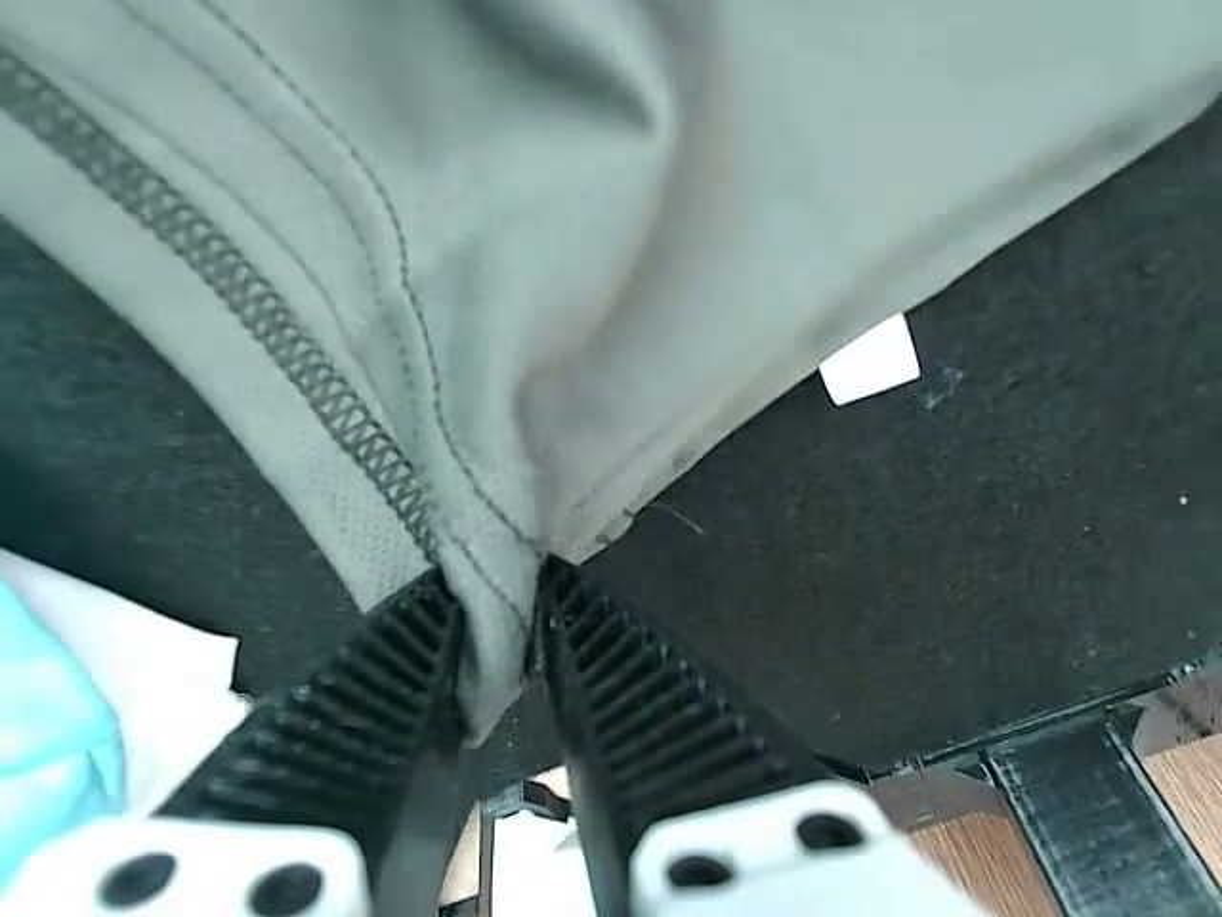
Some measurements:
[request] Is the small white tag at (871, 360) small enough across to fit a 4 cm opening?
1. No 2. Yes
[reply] 2
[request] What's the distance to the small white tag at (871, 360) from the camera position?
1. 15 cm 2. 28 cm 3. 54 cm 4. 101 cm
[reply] 1
